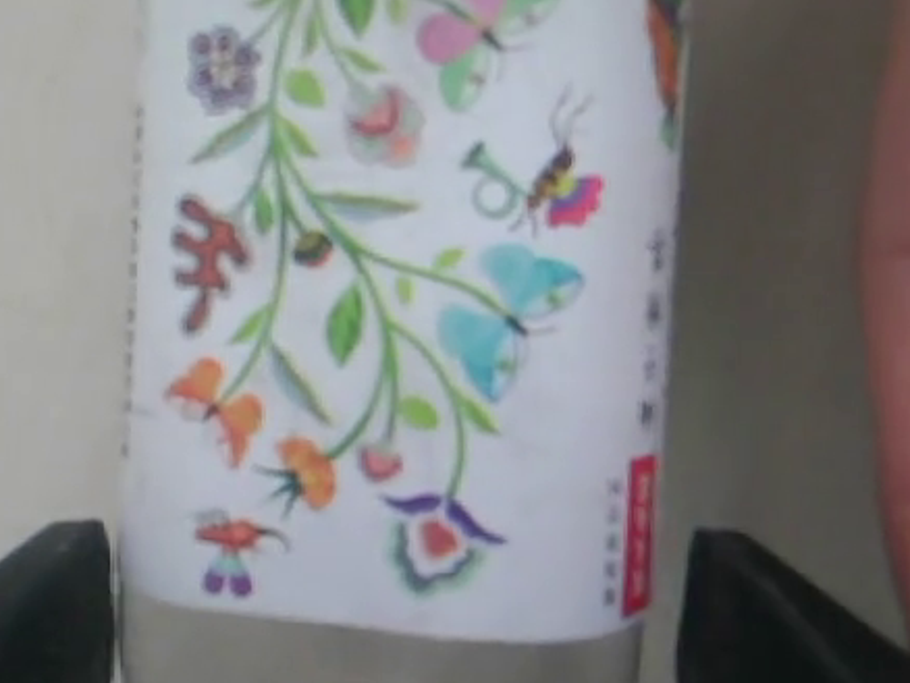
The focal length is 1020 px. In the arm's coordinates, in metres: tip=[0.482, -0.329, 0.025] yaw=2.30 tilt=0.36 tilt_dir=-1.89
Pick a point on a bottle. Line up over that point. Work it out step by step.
Bottle: at (404, 270)
Spot straight below the gripper: (413, 599)
Offset right in the image ≈ 0.001 m
Offset up in the image ≈ 0.038 m
Image right, in the arm's axes = (cos(yaw), sin(yaw)) = (cos(2.30), sin(2.30)) = (-0.666, 0.746)
Image up, in the arm's axes = (-sin(yaw), cos(yaw)) = (-0.746, -0.666)
Move = offset right * image right + offset up * image up = 0.001 * (-0.666, 0.746) + 0.038 * (-0.746, -0.666) = (-0.029, -0.025) m
Goal = tip + move = (0.482, -0.329) + (-0.029, -0.025) = (0.453, -0.354) m
Length of the move = sqrt((-0.029)^2 + (-0.025)^2) = 0.038 m
Lined up before moving (within 0.02 m)? 0.038 >= 0.02, so no
